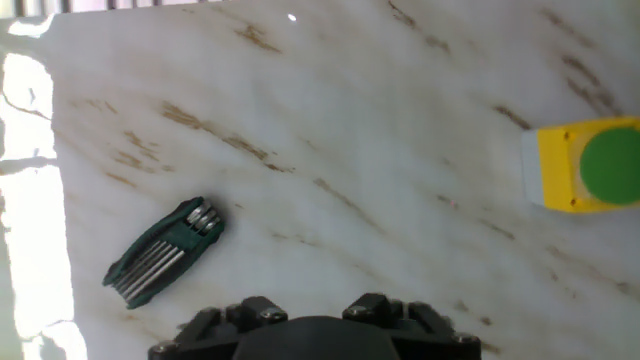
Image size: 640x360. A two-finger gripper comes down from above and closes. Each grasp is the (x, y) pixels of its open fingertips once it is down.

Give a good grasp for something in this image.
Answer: [[139, 221], [196, 277]]

